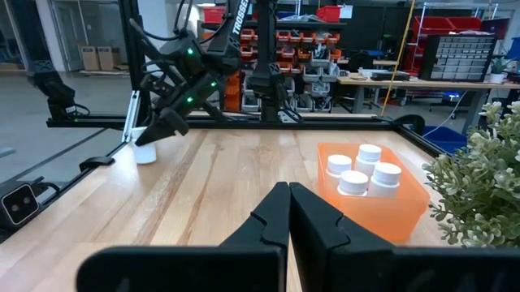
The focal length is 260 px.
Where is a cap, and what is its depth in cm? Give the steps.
Location: (338, 161)
Edges: (327, 165), (350, 165)
Apparent span = 350 - 327 = 23 px
True span ≈ 3.2 cm
Depth = focal length * true span / apparent span = 260 * 3.2 / 23 = 36.2 cm
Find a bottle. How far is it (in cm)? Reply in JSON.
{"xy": [383, 186], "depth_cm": 33.4}
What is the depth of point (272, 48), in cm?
68.8
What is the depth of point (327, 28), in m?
1.997
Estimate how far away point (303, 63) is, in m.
2.123
